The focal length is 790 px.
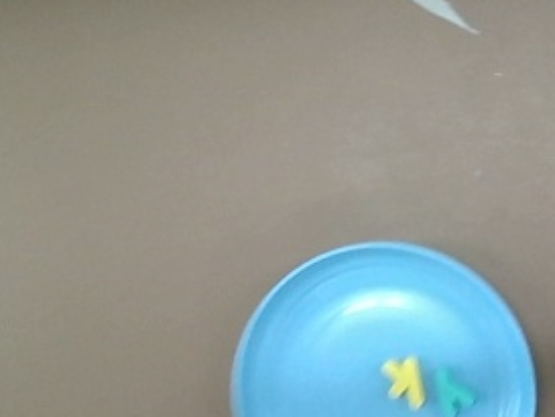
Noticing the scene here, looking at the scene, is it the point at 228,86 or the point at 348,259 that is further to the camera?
the point at 228,86

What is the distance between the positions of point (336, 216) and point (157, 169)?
0.130 meters

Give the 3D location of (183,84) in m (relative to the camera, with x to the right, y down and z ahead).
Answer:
(-0.062, -0.084, 0.563)

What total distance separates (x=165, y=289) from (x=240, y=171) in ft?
0.321

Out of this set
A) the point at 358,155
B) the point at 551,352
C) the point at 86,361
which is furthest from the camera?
the point at 86,361

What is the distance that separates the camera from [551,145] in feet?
1.633

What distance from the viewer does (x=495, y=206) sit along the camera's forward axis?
0.505 metres

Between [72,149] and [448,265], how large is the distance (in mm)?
278

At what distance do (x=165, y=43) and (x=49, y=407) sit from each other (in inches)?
10.67

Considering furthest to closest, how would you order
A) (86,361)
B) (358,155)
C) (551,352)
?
(86,361) → (358,155) → (551,352)

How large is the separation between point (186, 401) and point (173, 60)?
0.776ft

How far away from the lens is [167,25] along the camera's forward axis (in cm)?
56.8

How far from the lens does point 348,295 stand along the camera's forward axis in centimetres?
51.9

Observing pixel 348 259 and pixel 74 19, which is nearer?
pixel 348 259

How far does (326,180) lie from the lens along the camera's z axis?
53.5cm

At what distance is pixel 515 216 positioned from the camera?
0.502 meters

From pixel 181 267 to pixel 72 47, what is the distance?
172 mm

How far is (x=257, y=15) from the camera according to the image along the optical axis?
55.2 cm

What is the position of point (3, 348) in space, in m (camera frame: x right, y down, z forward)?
(-0.196, 0.103, 0.591)

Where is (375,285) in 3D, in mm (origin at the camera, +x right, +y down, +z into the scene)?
(65, 51, 514)

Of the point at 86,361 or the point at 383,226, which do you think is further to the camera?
the point at 86,361

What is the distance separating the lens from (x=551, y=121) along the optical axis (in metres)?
0.498

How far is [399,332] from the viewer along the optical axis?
0.510 metres
